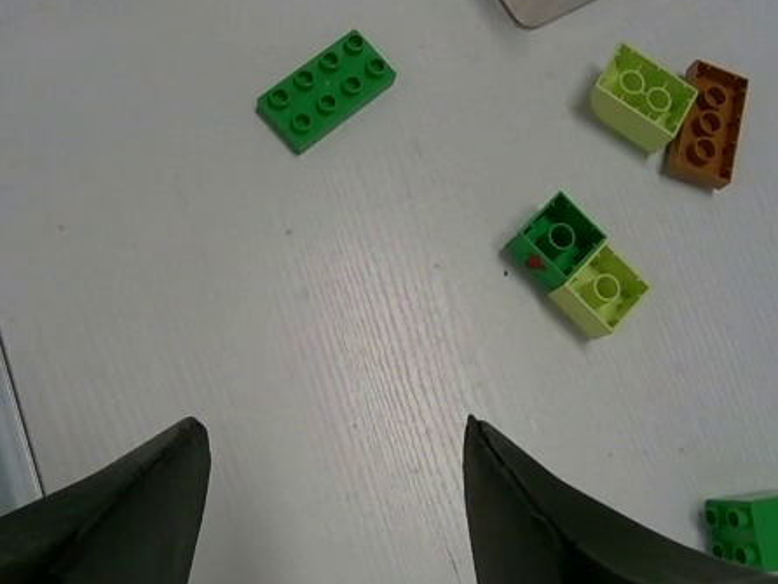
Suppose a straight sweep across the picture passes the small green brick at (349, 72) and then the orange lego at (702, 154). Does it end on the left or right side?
right

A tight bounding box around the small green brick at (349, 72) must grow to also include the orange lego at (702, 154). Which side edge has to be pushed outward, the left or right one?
right

